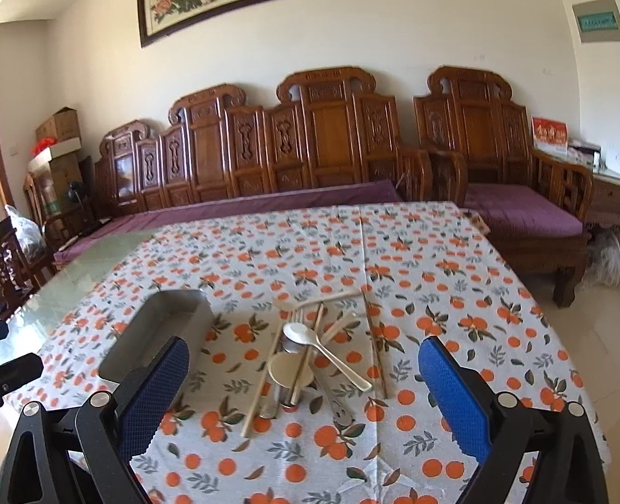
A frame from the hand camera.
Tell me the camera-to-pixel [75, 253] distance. Maybe 1.21 m.
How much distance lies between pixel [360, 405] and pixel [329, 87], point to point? Somewhere around 1.46 m.
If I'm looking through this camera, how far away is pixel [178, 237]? The camera is 0.82 m from pixel [178, 237].
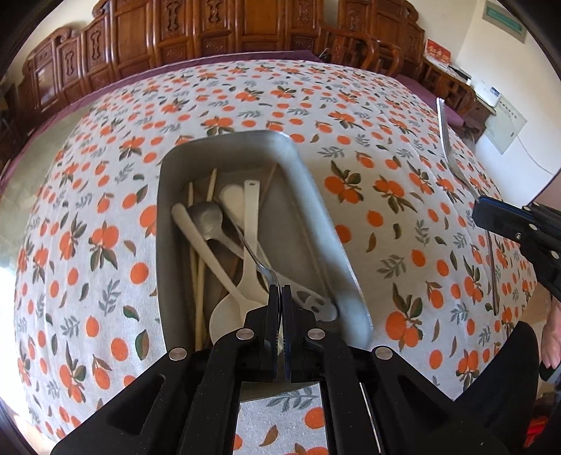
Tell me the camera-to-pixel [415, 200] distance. Maybe 0.24 m.
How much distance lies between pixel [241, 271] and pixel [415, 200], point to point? Somewhere around 0.24 m.
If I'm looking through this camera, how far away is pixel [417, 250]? The camera is 0.21 m from pixel [417, 250].
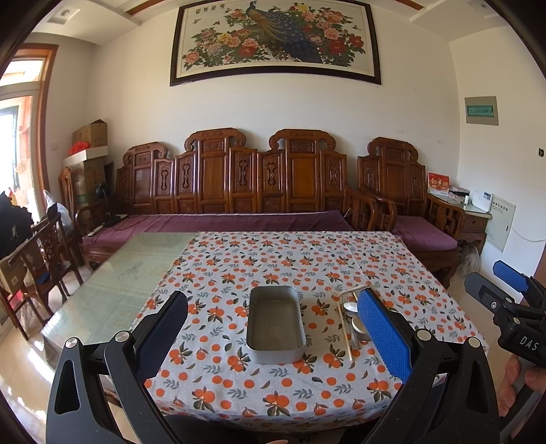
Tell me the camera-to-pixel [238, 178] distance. Maybe 1.59 m.
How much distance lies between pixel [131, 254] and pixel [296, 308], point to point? Somewhere around 0.76 m.
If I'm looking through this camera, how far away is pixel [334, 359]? The camera is 0.38 m from pixel [334, 359].
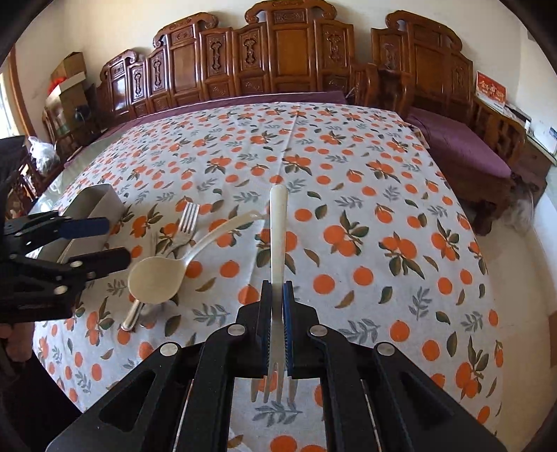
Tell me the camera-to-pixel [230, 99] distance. Maybe 1.09 m.
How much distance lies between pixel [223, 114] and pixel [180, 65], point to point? Somewhere around 1.02 m.
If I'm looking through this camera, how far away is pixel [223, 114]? The camera is 0.57 m from pixel [223, 114].
